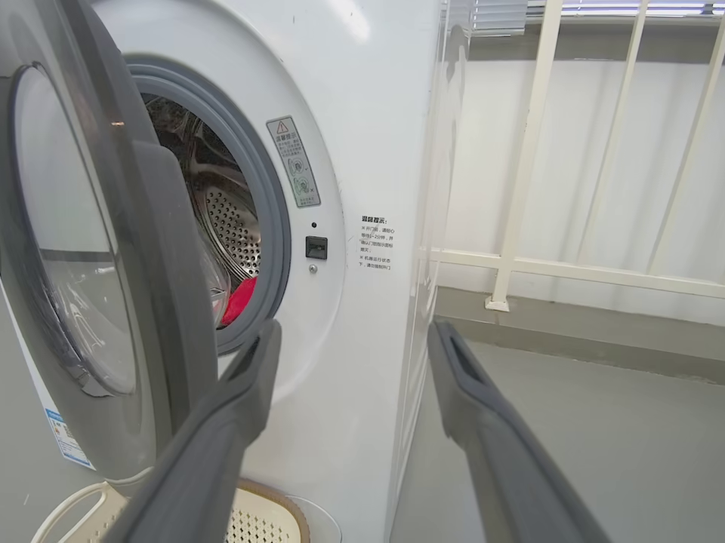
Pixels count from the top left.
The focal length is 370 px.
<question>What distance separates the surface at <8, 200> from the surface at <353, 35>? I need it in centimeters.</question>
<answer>approximately 44.3cm</answer>
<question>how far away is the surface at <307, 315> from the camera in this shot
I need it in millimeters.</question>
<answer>approximately 395mm</answer>
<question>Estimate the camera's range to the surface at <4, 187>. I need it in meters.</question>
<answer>approximately 0.397m</answer>
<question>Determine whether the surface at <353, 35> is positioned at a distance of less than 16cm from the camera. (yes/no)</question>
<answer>no</answer>
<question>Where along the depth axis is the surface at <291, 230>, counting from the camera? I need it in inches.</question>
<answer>approximately 14.6in</answer>
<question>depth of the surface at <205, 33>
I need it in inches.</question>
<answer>approximately 12.6in</answer>
